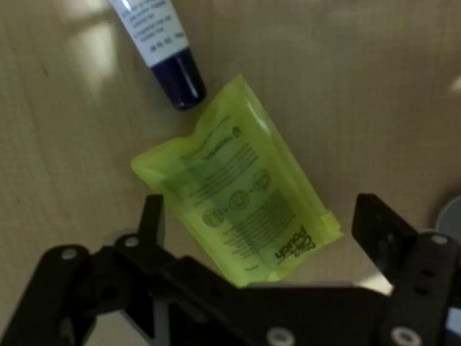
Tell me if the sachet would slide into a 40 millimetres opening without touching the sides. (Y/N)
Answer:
N
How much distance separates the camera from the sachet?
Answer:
160 millimetres
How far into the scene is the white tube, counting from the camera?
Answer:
134 millimetres
